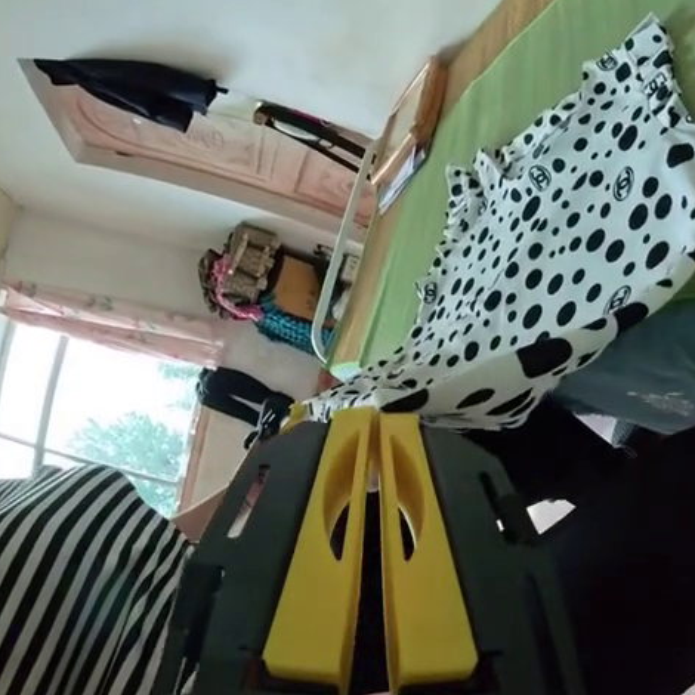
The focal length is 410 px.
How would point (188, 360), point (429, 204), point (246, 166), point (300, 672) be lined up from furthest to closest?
1. point (188, 360)
2. point (246, 166)
3. point (429, 204)
4. point (300, 672)

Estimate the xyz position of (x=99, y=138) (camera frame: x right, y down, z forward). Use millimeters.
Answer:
(-1569, -1398, 2266)

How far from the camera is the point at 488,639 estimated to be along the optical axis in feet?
0.177

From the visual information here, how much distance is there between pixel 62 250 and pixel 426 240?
140.22 inches

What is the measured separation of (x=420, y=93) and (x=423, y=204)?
43.6cm

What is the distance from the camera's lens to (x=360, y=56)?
1349mm

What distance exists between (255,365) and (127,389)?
1228mm

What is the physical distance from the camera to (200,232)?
326.0 centimetres

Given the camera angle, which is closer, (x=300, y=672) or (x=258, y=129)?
(x=300, y=672)

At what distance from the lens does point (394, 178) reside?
1.418 meters

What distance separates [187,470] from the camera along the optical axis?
349.4 cm

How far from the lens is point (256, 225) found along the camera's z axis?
9.874 ft

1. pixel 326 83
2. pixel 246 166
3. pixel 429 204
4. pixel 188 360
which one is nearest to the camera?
pixel 429 204

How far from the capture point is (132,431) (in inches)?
138.55

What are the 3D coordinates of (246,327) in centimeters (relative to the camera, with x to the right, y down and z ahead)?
(-90.3, -19.4, 366.6)

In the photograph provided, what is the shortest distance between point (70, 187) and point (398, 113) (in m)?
2.665

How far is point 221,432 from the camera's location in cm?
359.7

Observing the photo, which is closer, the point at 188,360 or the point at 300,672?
the point at 300,672

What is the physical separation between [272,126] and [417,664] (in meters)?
2.120

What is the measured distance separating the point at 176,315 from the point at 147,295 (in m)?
0.334

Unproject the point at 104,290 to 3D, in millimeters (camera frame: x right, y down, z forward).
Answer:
(-2121, -567, 3315)

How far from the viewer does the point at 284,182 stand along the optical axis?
99.72 inches

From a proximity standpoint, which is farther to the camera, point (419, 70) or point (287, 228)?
point (287, 228)
